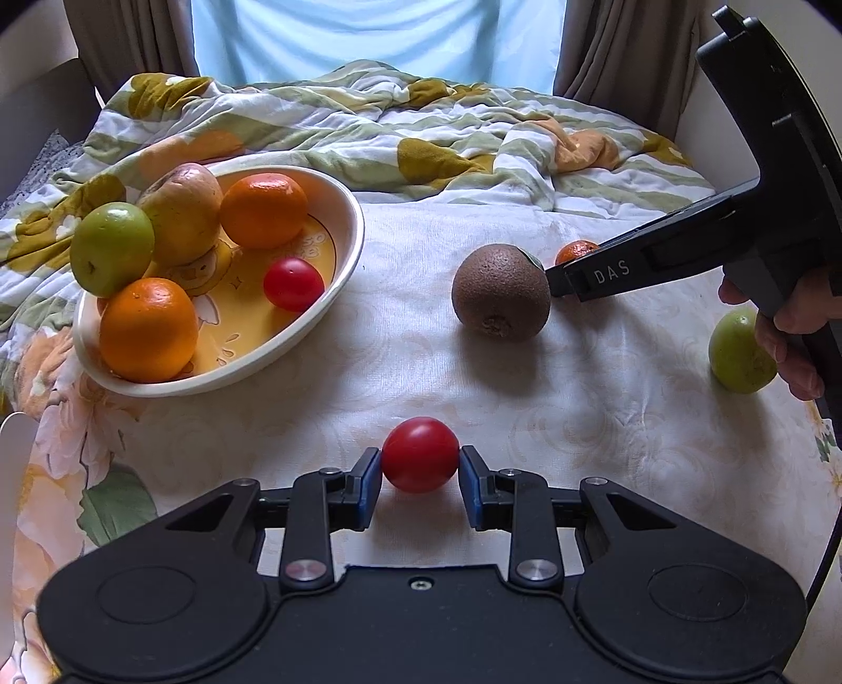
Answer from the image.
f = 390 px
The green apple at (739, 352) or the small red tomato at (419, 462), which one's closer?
the small red tomato
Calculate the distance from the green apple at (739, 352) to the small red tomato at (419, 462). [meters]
about 0.194 meters
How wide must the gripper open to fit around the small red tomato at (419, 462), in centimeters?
about 2.8 centimeters
